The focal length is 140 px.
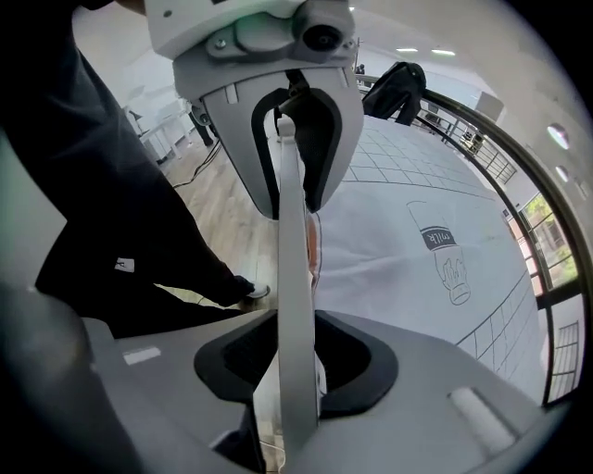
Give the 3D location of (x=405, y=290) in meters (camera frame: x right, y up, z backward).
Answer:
(0.134, -0.064, -0.143)

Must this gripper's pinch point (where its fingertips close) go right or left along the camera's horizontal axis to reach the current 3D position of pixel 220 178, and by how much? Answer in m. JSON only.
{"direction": "left", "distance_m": 0.910}

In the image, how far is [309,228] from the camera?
0.19 meters

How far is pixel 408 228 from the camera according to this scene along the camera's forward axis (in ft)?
0.62

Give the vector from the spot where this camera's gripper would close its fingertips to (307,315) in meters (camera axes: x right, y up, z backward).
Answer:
(0.013, 0.011, 0.035)

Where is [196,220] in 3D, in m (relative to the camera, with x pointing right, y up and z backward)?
(-0.973, 0.176, -1.190)

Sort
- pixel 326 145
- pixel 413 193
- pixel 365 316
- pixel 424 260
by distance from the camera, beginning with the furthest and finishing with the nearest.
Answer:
pixel 413 193 → pixel 424 260 → pixel 365 316 → pixel 326 145

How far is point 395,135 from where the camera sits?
1.248 ft

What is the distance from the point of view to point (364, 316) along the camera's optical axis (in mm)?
132

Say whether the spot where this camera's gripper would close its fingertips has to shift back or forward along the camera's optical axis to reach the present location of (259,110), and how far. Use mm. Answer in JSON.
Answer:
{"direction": "back", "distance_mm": 43}

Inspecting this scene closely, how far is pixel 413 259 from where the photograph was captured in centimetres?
16.2

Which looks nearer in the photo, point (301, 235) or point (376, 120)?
point (301, 235)

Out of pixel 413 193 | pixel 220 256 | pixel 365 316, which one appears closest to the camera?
pixel 365 316

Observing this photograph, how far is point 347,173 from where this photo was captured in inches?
9.90

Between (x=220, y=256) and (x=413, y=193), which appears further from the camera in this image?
(x=220, y=256)

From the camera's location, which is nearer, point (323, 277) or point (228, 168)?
point (323, 277)

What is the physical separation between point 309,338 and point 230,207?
4.567ft

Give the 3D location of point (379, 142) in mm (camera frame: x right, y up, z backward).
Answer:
(248, 292, -337)

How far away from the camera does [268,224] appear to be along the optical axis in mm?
1144

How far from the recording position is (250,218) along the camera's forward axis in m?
1.18

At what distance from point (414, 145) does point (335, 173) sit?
53.6 cm

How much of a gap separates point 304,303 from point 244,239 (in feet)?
3.60

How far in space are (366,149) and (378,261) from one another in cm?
30.9

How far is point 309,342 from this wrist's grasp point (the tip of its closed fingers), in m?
0.04

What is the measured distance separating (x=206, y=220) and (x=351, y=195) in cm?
135.7

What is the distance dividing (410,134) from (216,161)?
7.184 feet

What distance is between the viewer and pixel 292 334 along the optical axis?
66mm
